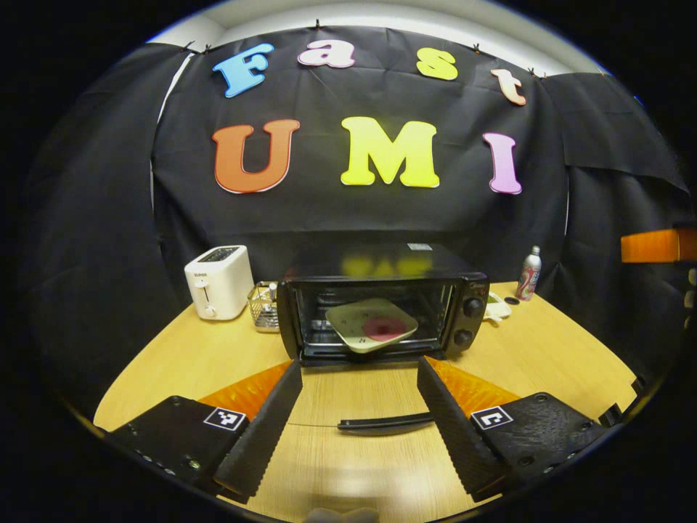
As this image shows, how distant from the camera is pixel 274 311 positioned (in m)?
0.52

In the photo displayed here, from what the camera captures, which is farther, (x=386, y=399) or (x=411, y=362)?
(x=411, y=362)

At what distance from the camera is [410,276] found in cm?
33.6

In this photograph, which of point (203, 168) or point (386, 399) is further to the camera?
point (203, 168)

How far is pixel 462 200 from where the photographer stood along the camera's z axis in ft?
2.50

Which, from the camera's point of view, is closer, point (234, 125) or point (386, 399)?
point (386, 399)

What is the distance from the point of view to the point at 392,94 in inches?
26.07

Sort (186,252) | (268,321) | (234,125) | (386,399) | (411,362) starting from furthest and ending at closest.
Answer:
(186,252)
(234,125)
(268,321)
(411,362)
(386,399)

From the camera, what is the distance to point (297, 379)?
0.433 feet

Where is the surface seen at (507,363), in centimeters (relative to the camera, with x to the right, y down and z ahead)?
(31.6, 23.3, 34.2)

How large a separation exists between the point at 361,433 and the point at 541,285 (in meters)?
1.12

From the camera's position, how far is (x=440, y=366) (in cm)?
12.3

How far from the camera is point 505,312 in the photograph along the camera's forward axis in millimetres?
503

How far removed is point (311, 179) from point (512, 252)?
879 mm

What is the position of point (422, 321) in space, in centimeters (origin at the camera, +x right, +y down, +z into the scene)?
(15.0, 13.8, 43.9)

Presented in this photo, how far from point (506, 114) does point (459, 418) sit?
3.947 ft

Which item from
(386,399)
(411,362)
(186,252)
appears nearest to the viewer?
(386,399)

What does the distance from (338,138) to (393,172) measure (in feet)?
0.79

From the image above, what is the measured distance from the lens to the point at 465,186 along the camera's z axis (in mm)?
747

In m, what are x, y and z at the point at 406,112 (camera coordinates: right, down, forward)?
(0.208, -0.642, 0.687)

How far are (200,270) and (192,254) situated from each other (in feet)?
1.27

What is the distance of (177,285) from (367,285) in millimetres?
864

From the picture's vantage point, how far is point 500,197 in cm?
75.6
